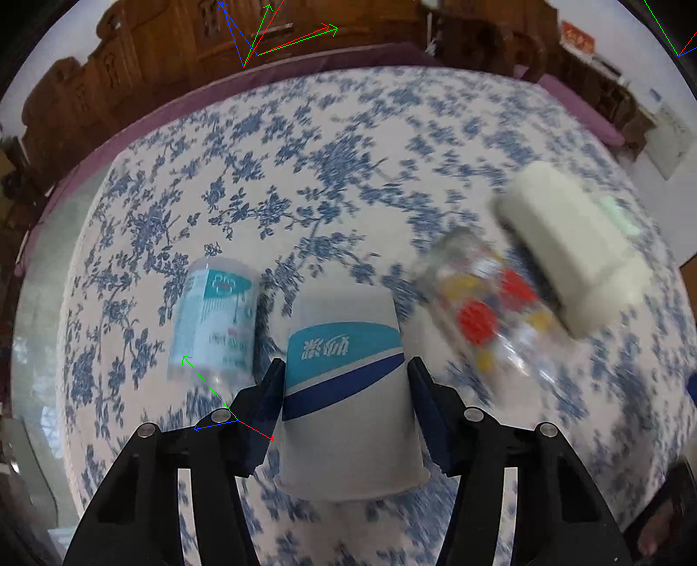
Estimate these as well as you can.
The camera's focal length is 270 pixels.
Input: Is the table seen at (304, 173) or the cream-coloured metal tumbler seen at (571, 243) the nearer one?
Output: the cream-coloured metal tumbler
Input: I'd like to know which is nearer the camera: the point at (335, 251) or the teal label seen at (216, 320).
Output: the teal label seen at (216, 320)
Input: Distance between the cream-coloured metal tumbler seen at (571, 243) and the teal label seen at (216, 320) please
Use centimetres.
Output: 23.7 centimeters
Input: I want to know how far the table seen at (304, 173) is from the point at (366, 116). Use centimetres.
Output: 13.5 centimeters
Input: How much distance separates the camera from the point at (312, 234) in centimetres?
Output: 22.0 centimeters
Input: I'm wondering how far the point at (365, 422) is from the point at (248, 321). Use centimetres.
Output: 10.4 centimeters
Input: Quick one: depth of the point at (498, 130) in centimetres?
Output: 27.7 centimeters
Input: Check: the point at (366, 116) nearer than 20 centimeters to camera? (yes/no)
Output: no
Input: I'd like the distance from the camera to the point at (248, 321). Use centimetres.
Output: 16.0 centimeters
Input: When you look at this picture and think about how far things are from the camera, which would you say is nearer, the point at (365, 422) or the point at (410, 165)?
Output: the point at (365, 422)
